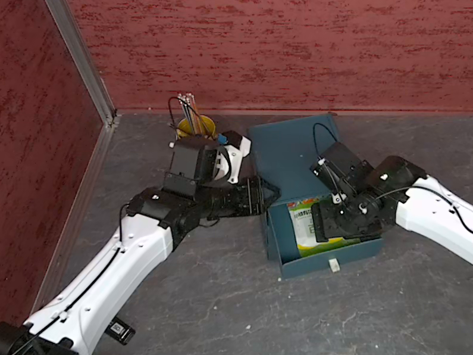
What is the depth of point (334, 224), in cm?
72.1
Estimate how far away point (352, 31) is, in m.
1.056
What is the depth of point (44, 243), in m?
0.971
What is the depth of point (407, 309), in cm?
88.9
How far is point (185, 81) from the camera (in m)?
1.186
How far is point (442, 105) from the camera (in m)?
1.259
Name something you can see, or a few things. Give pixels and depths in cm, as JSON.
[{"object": "yellow pencil cup", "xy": [203, 124], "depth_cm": 107.9}]
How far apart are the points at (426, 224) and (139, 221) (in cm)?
36.3
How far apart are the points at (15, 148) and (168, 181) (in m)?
0.448
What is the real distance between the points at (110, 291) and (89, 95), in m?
0.854
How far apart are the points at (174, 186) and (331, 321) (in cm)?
45.2
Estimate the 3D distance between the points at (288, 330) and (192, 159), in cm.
44.1
